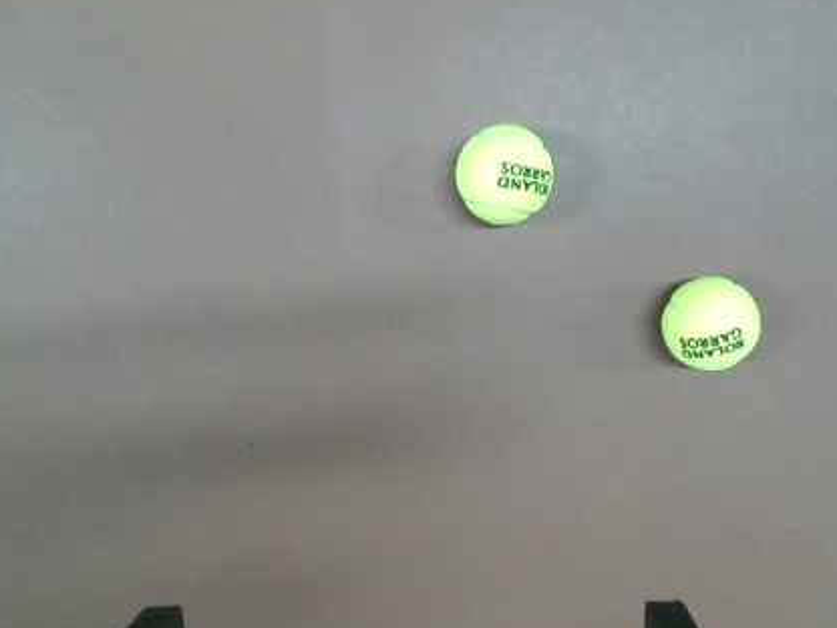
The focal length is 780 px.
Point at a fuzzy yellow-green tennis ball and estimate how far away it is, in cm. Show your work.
Position in the image: (506, 164)
Edges: (504, 125), (504, 224)
Apparent span = 224 - 125 = 99 px
Physical span: about 6.6 cm
Depth = focal length * physical span / apparent span = 780 * 6.6 / 99 = 52.0 cm
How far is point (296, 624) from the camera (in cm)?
64.8
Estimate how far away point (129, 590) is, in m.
0.643
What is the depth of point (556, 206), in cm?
58.3
